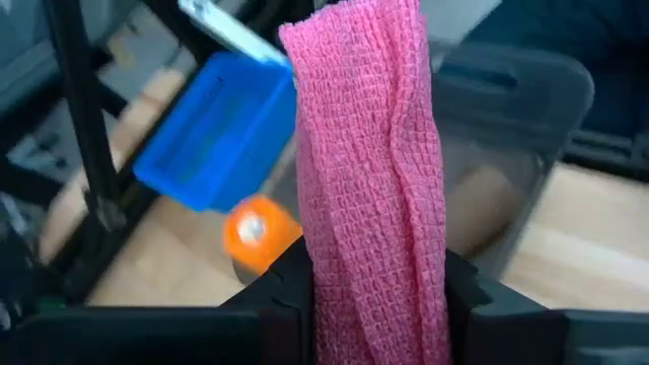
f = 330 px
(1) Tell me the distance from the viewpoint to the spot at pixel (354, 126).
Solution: The depth is 7.6 cm.
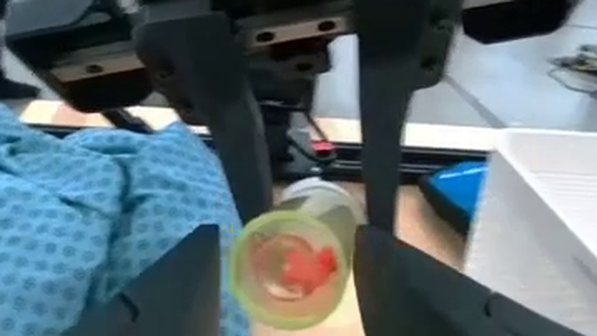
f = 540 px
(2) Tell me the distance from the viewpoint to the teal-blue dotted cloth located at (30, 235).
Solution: The depth is 38.7 cm.
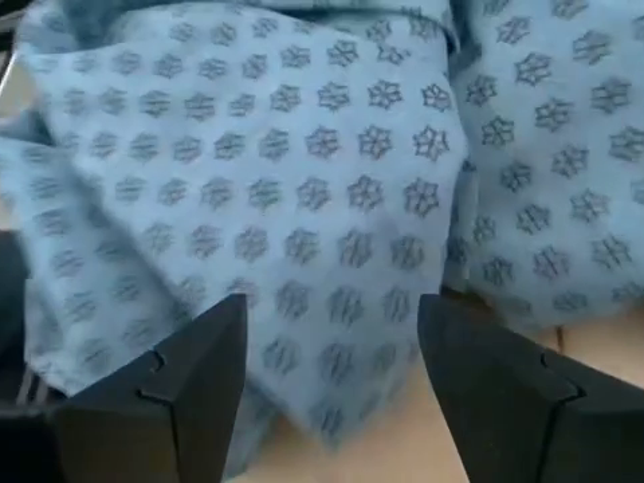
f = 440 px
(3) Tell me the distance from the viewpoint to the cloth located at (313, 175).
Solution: The depth is 12.6 cm.
